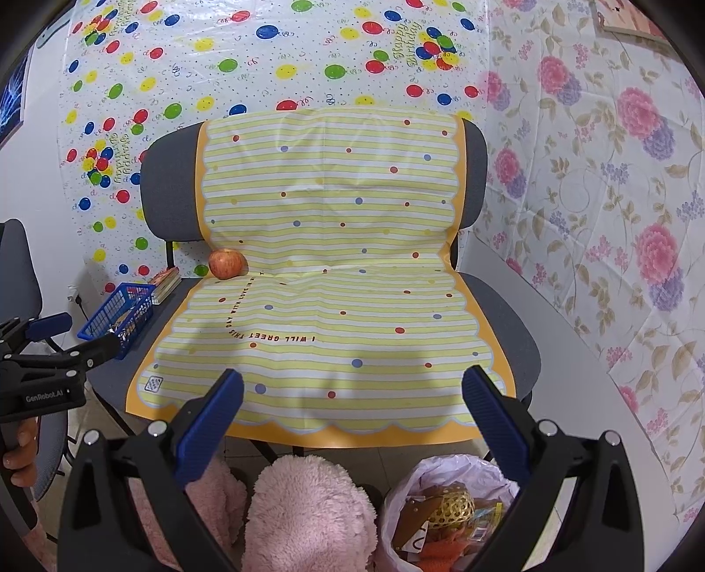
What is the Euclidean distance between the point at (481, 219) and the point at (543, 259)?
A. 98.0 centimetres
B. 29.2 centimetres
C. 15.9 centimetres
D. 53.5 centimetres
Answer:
B
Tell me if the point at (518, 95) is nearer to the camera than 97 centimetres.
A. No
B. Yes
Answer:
B
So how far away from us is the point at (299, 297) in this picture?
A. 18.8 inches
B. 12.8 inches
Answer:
A
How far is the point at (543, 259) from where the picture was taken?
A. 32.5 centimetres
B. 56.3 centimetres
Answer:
B
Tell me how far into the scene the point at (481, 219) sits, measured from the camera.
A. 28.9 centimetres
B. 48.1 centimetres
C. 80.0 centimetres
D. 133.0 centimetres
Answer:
C
